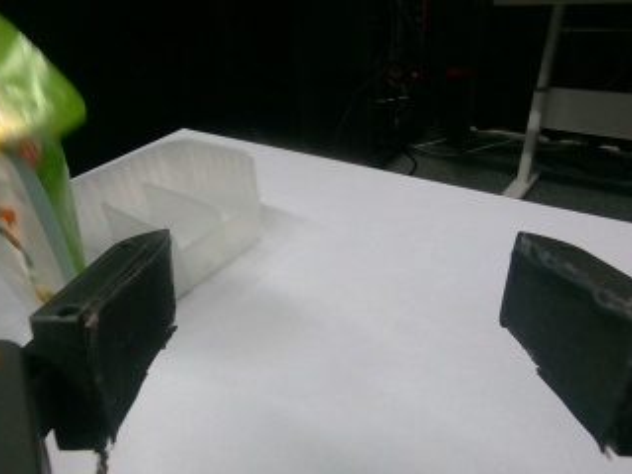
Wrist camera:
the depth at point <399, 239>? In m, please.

About 0.450 metres

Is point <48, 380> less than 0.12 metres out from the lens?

Yes

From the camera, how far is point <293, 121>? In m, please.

About 1.690 metres

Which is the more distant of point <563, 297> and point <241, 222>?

Point <241, 222>

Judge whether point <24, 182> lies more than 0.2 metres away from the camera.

Yes

